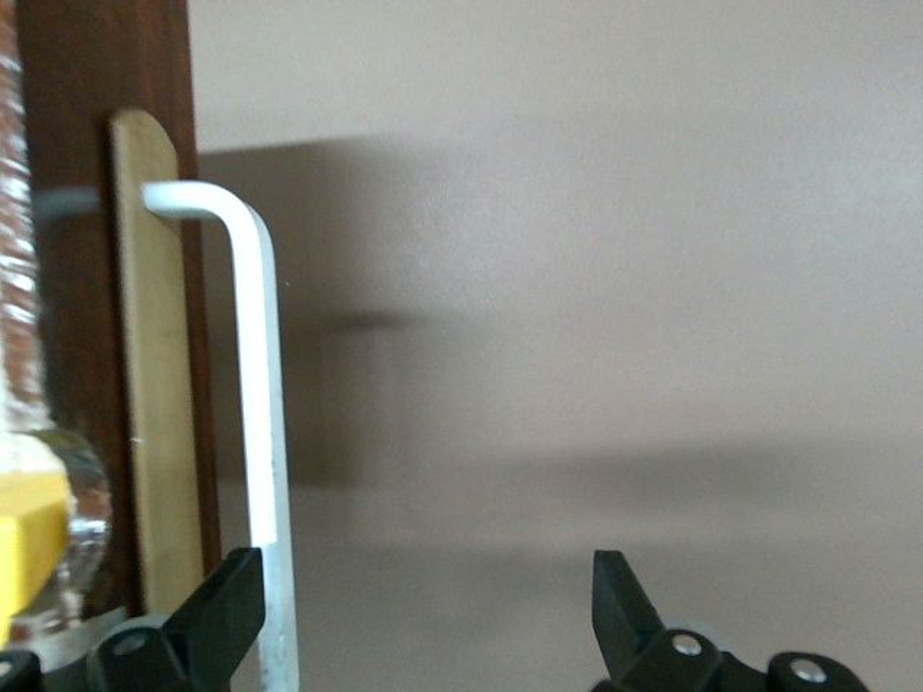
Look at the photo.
Q: Would you say the white bar handle is less than 0.05 m from the gripper's fingertips? Reply YES or NO.
A: NO
